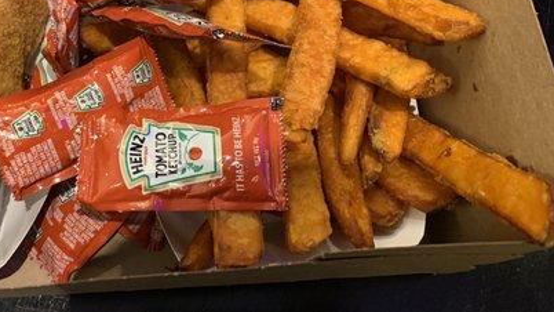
A gripper closing on the red ketchup packet at (185, 159) needs an opening of about 3.6 cm.
The maximum extent of the red ketchup packet at (185, 159) is roughly 7.3 cm.
